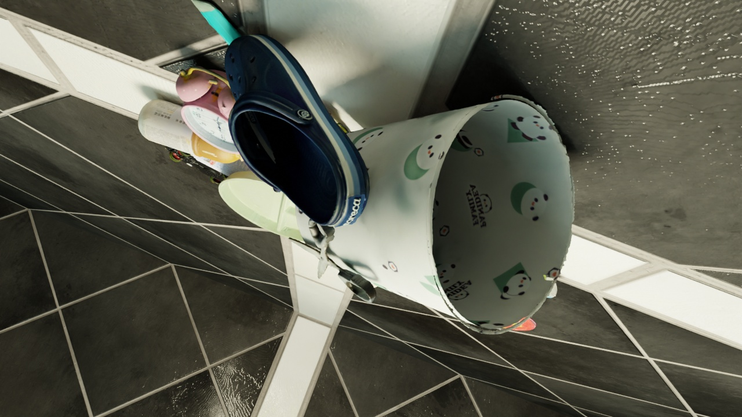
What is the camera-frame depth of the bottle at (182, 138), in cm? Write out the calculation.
Opposite edges: (137, 120), (240, 156)
True size across the line of sight ~ 17.1 cm
Apparent size = sqrt((240 - 137)**2 + (156 - 120)**2) = 109 px
Focal length ~ 530 px
Depth = focal length * true size / apparent size = 530 * 17.1 / 109 = 83.1 cm
